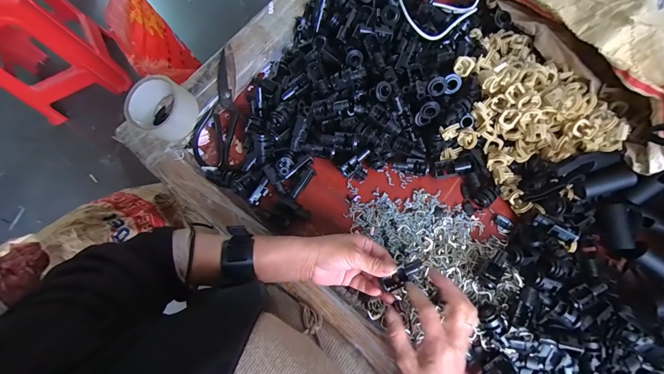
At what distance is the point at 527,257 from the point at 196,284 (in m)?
0.413

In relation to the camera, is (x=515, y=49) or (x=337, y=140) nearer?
(x=337, y=140)

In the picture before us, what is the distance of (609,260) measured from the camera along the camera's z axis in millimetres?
408

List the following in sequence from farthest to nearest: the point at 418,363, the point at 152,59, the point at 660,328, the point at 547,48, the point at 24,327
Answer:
the point at 152,59, the point at 547,48, the point at 660,328, the point at 418,363, the point at 24,327

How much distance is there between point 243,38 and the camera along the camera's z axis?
511mm

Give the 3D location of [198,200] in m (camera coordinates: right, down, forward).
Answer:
(-0.203, 0.021, 0.443)

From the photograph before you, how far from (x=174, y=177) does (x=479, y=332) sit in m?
0.492

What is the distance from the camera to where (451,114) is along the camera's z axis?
1.316 ft

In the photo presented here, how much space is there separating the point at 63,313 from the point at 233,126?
12.44 inches

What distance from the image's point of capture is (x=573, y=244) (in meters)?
0.392

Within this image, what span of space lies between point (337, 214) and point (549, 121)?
0.320 meters

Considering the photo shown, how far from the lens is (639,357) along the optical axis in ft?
1.178

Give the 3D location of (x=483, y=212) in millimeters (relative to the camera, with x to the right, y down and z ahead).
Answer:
(225, 37, 433)

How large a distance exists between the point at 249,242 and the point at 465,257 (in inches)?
11.31

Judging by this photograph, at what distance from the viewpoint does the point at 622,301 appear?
375 mm

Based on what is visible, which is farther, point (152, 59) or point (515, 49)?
point (152, 59)

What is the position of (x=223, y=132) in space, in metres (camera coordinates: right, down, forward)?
(-0.180, -0.091, 0.483)

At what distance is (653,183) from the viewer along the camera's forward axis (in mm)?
379

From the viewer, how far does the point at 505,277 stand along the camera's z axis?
1.282ft

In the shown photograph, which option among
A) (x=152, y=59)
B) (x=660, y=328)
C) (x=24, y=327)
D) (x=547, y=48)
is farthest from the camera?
(x=152, y=59)

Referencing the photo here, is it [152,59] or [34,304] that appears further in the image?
[152,59]

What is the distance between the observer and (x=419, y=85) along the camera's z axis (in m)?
0.407

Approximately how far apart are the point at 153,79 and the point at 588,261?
67.1 centimetres
